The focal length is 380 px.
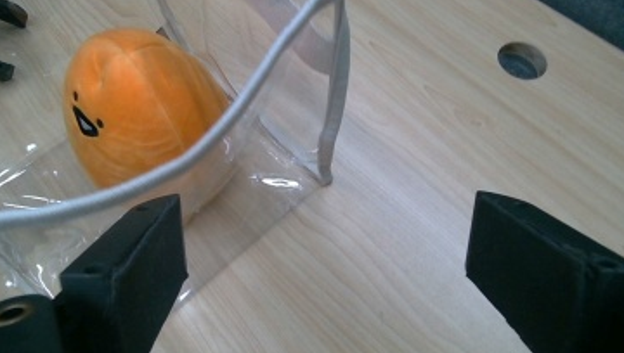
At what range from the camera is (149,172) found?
226mm

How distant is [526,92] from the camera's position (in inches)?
15.19

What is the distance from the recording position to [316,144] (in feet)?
1.154

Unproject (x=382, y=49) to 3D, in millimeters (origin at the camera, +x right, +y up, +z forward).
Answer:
(73, 133, 402)

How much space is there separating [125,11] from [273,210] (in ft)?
0.944

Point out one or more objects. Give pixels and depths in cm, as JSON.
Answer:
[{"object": "plush", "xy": [136, 109], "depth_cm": 22.1}]

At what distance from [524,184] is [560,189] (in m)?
0.032

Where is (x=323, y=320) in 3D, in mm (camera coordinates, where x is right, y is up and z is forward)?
(8, -112, 289)

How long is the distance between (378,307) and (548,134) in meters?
0.235

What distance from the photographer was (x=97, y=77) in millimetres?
222

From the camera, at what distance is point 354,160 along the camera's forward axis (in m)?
0.347

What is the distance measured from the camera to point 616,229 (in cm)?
33.1

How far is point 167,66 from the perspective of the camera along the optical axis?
0.232 m

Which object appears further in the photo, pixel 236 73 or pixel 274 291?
pixel 236 73

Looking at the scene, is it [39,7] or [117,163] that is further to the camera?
[39,7]

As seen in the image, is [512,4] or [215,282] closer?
[215,282]

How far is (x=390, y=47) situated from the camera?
40.3 centimetres

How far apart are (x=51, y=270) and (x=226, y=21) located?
0.297 metres
